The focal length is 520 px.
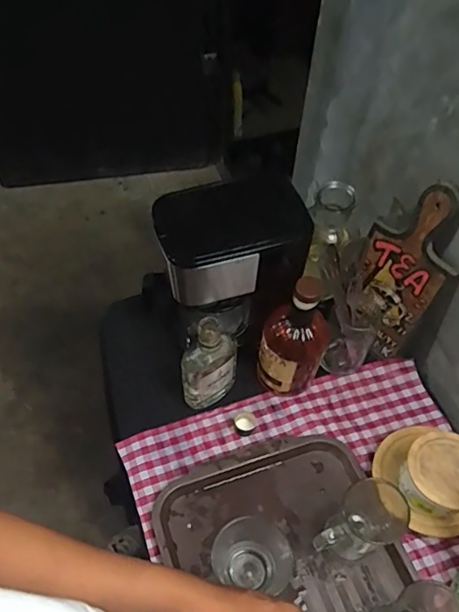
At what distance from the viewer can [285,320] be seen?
2.407 feet

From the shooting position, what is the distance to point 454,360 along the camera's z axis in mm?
797

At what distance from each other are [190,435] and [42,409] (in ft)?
3.09

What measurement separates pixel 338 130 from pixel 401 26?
0.26 m

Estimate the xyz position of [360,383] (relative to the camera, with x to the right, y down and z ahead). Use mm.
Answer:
(216, 129, 859)

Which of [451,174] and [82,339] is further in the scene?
[82,339]

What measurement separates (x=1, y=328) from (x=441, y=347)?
152.6 cm

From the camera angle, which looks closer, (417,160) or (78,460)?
(417,160)

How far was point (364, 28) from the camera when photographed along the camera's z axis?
2.915ft

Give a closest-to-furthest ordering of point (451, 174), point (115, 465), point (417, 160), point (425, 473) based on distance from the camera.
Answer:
point (425, 473) < point (451, 174) < point (417, 160) < point (115, 465)

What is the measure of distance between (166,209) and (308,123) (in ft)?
1.91

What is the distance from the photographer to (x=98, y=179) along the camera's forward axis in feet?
7.88

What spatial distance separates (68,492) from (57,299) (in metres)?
0.76

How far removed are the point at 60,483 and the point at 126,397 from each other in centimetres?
59.3

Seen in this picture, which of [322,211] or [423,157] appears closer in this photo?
[423,157]

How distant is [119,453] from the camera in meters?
0.76

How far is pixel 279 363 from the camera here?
76.6 centimetres

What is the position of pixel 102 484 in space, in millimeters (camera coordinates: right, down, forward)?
(-369, 520, 1448)

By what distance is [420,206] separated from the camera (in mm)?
749

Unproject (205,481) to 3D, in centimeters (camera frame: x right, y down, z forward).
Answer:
(-3.5, 25.5, 72.6)

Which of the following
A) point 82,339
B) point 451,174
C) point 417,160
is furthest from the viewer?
point 82,339

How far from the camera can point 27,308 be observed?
74.51 inches

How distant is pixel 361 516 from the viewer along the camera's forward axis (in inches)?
25.72
